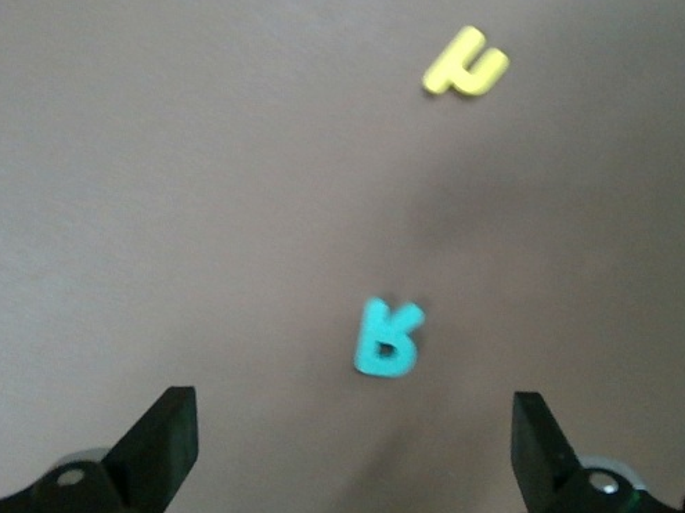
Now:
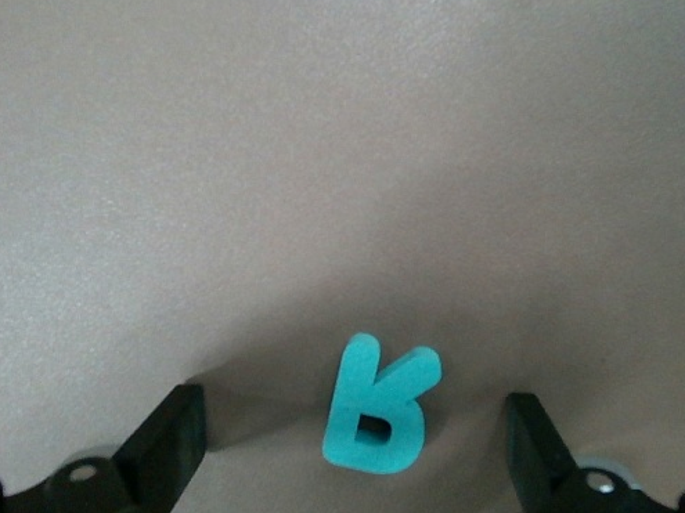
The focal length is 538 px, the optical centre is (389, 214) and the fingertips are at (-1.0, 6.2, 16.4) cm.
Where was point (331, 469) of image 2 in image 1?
[360, 376]
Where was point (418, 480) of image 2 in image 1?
[414, 381]
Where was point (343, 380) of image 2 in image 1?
[364, 322]
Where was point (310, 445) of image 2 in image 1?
[345, 360]
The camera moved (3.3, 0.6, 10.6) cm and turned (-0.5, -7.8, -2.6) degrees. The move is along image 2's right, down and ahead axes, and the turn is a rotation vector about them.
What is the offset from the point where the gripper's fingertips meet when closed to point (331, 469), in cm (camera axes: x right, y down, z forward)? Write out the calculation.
Match in image 1: (360, 376)
Lens distortion: small
With the camera's turn undone = (360, 376) rotated by (0.5, 7.8, 2.6) degrees = (426, 371)
Parallax in y = 371 − 469 = -98 px
Pixels from centre = 371 − 214 = 157 px
Depth = (focal length × move down − pixels from centre × move ahead) / parallax = (538 × 0.6 − 157 × 10.6) / (-98) = (322.8 − 1664.2) / (-98) = -1341.4 / (-98) = 13.7 cm
Right of the camera = (x − centre x) × depth / focal length = (331 − 389) × 13.7 / 538 = -1.5 cm
Down from the camera = (y − centre y) × depth / focal length = (469 − 214) × 13.7 / 538 = 6.5 cm
From the fingertips = (right, down, depth) − fingertips = (-1.5, 6.5, 13.7) − (-1.0, 6.2, 16.4) = (-0.5, 0.3, -2.7) cm
Between the fingers? maybe
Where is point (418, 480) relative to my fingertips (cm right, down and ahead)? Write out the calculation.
Match in image 1: (414, 381)
Lens distortion: small
With the camera's turn undone = (414, 381) rotated by (0.5, 7.8, 2.6) degrees = (480, 381)
Parallax in y = 381 − 480 = -99 px
Pixels from centre = 381 − 214 = 167 px
Depth = (focal length × move down − pixels from centre × move ahead) / parallax = (538 × 0.6 − 167 × 10.6) / (-99) = (322.8 − 1770.2) / (-99) = -1447.4 / (-99) = 14.6 cm
Right of the camera = (x − centre x) × depth / focal length = (418 − 389) × 14.6 / 538 = 0.8 cm
Down from the camera = (y − centre y) × depth / focal length = (480 − 214) × 14.6 / 538 = 7.2 cm
From the fingertips = (right, down, depth) − fingertips = (0.8, 7.2, 14.6) − (-1.0, 6.2, 16.4) = (1.8, 1.0, -1.8) cm
Between the fingers? yes
